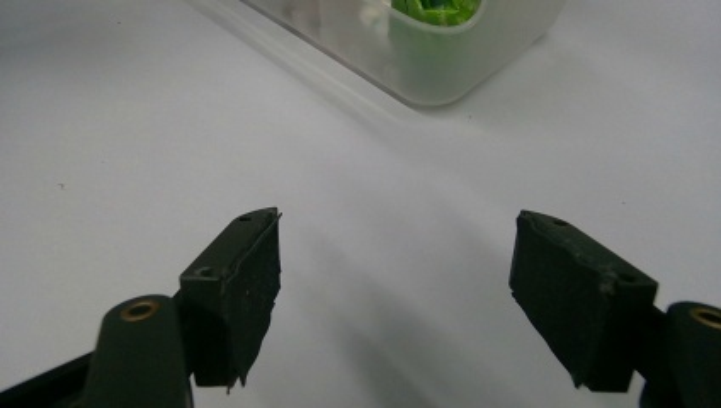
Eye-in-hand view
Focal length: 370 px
[request] whats closer to the camera pixel (585, 169) or pixel (590, 260)
[reply] pixel (590, 260)
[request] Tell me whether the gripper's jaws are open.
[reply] Yes, the two jaws are spread apart with nothing between them.
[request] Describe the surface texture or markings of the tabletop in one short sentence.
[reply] It is smooth and plain, with a few tiny dark specks.
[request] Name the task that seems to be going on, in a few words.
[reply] Possibly reaching toward a container
[request] Tell me the distance from the camera to the bin at (442, 58). Give it in inches.
[reply] 6.5 in
[request] Please report the distance between the lens and pixel (315, 172). Give it in inches.
[reply] 6.9 in
